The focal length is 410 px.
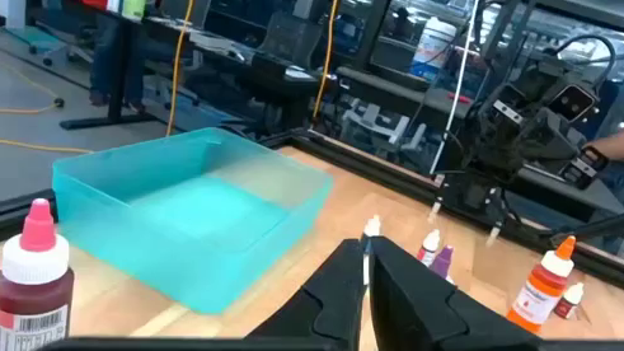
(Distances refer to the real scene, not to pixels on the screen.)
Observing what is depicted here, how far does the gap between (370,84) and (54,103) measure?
2.735 meters

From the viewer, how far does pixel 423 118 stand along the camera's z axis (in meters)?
1.059

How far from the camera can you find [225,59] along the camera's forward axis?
211.6 centimetres

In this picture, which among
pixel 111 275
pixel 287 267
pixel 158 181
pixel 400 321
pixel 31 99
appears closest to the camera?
pixel 400 321

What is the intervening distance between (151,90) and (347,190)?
368.5cm

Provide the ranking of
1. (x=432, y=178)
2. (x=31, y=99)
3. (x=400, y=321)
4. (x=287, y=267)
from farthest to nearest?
(x=31, y=99)
(x=432, y=178)
(x=287, y=267)
(x=400, y=321)

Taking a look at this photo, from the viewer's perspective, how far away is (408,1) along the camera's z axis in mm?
2855

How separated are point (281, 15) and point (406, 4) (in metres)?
1.062

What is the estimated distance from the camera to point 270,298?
37.1 cm

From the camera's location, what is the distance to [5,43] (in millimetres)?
3969

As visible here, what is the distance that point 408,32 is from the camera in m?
2.876

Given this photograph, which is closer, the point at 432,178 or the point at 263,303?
the point at 263,303

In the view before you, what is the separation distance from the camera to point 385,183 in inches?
30.47

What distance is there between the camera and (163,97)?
3843mm

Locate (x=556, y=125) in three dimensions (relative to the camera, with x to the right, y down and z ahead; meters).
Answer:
(0.308, -0.063, 0.507)

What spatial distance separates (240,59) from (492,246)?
1.714m

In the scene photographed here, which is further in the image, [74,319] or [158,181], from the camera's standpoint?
[158,181]

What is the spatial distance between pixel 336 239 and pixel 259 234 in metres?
0.102

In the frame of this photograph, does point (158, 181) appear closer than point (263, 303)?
No

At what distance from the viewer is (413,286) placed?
7.7 cm

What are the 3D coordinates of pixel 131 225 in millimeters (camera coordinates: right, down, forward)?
(-140, 39, 323)

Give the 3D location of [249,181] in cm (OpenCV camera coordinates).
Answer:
(-8.4, 0.8, 56.2)

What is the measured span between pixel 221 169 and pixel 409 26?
264.4 cm
